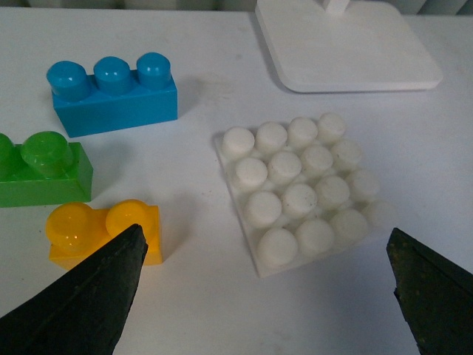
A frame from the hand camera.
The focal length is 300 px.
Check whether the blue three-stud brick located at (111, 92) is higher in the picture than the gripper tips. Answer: yes
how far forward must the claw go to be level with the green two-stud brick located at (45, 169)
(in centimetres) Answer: 9
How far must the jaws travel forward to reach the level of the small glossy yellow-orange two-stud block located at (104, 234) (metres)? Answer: 0.06
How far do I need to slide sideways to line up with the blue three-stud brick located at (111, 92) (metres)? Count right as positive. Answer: -0.11
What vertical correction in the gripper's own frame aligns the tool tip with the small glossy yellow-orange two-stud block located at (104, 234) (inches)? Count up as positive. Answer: -2
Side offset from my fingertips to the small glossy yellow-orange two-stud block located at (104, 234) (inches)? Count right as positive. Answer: -4
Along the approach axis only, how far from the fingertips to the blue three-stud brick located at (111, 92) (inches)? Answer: 6
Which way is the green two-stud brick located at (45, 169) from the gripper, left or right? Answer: left
